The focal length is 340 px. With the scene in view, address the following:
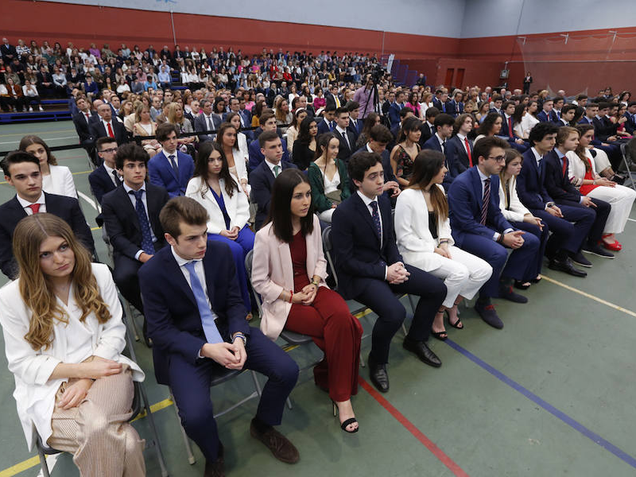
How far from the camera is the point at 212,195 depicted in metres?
3.43

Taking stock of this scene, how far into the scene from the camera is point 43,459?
1670 mm

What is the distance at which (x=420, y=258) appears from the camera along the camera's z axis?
309 cm

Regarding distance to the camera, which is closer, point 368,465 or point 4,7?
point 368,465

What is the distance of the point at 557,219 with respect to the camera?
421 cm

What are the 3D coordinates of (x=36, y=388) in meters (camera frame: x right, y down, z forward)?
(-1.42, 0.76, 1.68)

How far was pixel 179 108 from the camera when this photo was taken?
21.7 feet

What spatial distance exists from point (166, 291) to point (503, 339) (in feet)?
9.76

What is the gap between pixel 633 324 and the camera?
352 centimetres

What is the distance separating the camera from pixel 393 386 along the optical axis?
8.90 ft

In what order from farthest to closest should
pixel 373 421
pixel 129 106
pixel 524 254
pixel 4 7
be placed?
pixel 4 7 > pixel 129 106 > pixel 524 254 > pixel 373 421

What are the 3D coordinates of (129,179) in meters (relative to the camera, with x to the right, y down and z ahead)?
(-1.64, -0.51, 2.92)

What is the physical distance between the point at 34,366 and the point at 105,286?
493mm

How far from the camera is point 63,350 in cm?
178

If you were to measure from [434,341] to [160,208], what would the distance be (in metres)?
2.80

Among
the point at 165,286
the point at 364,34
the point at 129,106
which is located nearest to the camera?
the point at 165,286

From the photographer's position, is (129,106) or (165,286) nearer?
(165,286)

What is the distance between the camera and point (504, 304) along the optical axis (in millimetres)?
3793

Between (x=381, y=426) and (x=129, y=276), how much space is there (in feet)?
7.34

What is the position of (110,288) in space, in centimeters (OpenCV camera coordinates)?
(-121, 29, 196)

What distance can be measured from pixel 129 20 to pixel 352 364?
840 inches

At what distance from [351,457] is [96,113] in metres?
8.97

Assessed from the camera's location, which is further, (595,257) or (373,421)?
(595,257)
